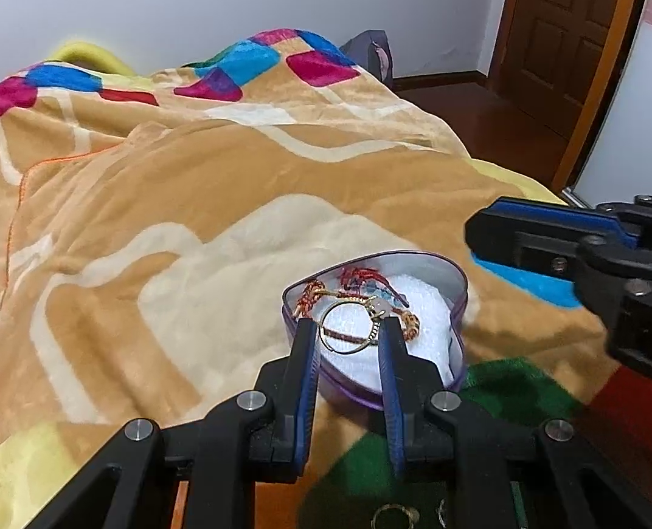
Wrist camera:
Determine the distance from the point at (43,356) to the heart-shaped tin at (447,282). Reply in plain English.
A straight line from the point at (43,356) to the heart-shaped tin at (447,282) would be 251 mm long.
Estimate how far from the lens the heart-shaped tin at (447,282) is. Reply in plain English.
The estimated depth of the heart-shaped tin at (447,282) from the camera is 203 mm.
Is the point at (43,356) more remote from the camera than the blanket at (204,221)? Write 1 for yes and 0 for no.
0
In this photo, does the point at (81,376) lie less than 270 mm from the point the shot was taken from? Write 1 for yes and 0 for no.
1
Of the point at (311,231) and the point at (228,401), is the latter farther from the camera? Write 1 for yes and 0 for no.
0
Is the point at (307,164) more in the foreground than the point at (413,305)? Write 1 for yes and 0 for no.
0
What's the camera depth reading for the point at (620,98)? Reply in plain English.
The depth of the point at (620,98) is 788 mm.
